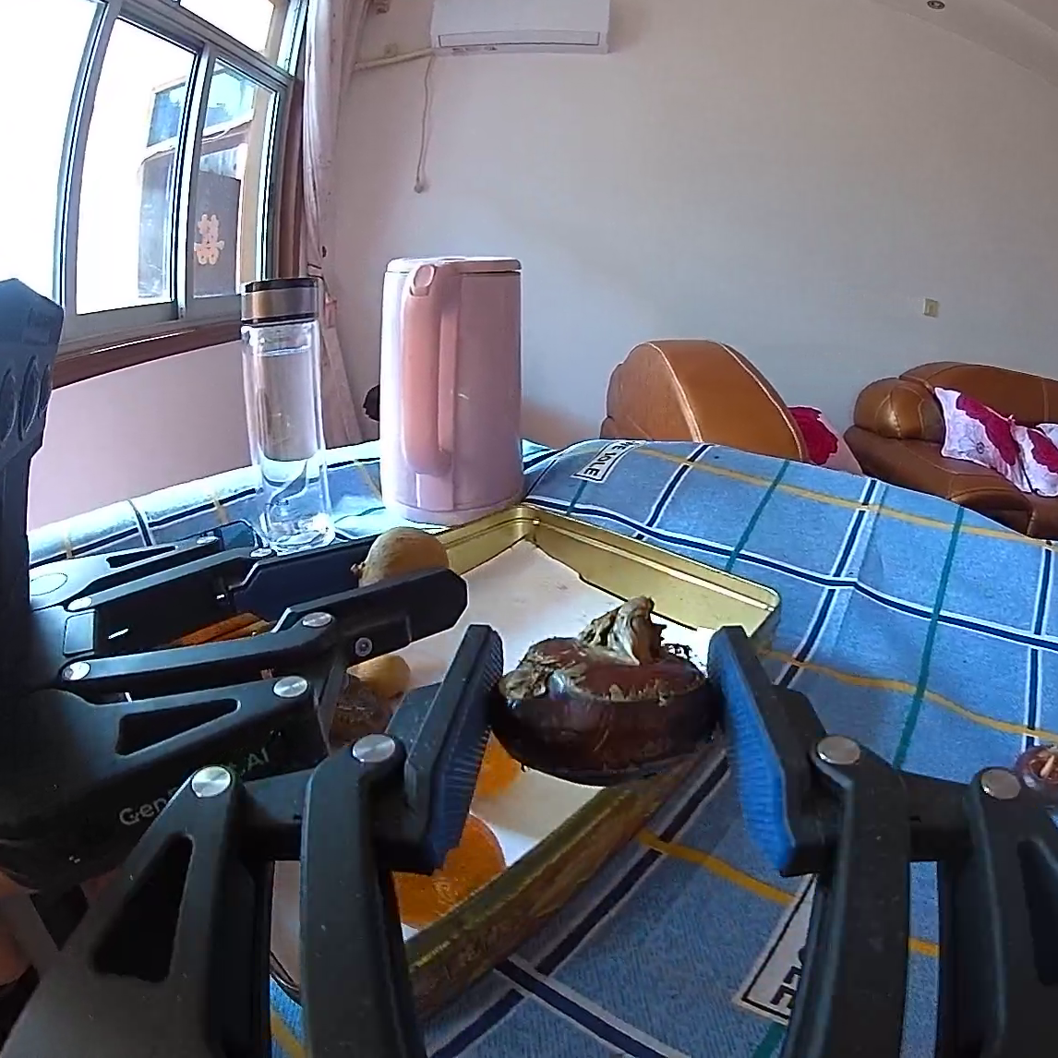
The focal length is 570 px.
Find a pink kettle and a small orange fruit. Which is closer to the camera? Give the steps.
Pink kettle: at (453, 314), depth ≈ 41.4 cm
Small orange fruit: at (499, 768), depth ≈ 21.0 cm
Compare the depths: 21.0 < 41.4
Closer: small orange fruit
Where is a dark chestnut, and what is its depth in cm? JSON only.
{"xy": [602, 705], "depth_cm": 9.4}
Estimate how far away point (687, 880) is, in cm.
17.4
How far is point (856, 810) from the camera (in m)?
0.061
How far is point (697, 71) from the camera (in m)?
2.044
